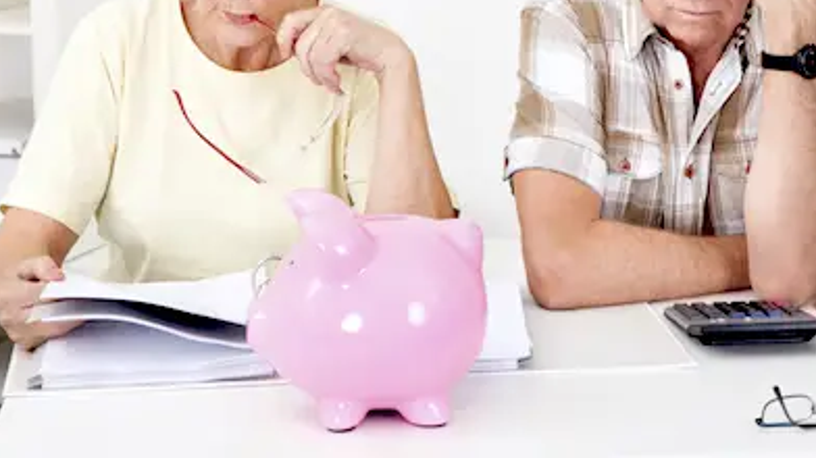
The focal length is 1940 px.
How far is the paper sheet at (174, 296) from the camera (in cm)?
187.0
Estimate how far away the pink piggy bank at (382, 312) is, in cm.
169.1
